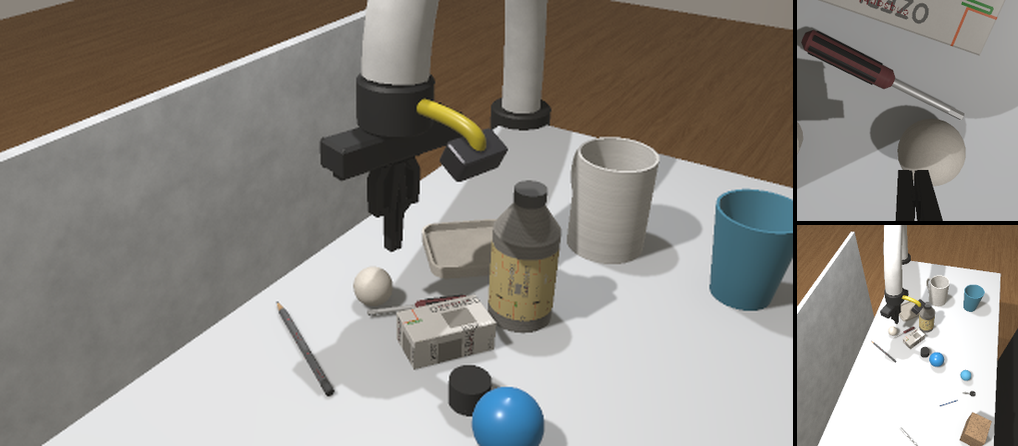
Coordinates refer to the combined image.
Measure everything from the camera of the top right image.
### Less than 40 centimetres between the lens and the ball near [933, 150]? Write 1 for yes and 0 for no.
1

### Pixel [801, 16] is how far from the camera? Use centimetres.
17.4

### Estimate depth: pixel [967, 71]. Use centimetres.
19.4

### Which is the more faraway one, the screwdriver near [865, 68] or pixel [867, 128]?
pixel [867, 128]

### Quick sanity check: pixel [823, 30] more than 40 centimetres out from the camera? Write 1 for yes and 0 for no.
0

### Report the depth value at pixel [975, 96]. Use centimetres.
20.1

